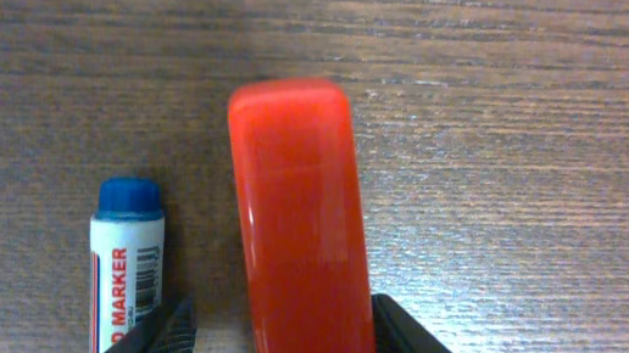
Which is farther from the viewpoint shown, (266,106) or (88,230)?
(88,230)

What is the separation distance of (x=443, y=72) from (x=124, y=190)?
0.084 metres

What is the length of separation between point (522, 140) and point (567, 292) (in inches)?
1.73

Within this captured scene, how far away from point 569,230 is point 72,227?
13.1cm

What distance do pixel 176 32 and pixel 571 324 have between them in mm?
131

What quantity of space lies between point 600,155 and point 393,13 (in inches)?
2.70

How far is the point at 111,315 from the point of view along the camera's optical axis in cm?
8.2

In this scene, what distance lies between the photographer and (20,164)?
0.091 meters

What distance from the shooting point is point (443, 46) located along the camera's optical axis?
10.5cm

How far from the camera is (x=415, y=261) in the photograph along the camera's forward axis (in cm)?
10.7

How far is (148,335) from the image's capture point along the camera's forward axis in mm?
69

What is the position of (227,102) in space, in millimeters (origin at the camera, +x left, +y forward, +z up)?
(22, 98, 19)

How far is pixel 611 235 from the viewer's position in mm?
115

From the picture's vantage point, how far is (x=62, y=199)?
0.093 m

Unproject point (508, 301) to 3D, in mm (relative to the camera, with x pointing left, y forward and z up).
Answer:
(-52, 112, -34)

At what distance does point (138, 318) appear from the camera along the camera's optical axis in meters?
0.084

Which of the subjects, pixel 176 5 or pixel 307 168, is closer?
pixel 307 168

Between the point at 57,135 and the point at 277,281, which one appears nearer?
the point at 277,281

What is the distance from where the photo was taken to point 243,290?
0.332 feet

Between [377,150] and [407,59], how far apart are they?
0.025 meters

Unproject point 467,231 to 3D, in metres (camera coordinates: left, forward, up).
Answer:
(-0.040, 0.109, -0.015)
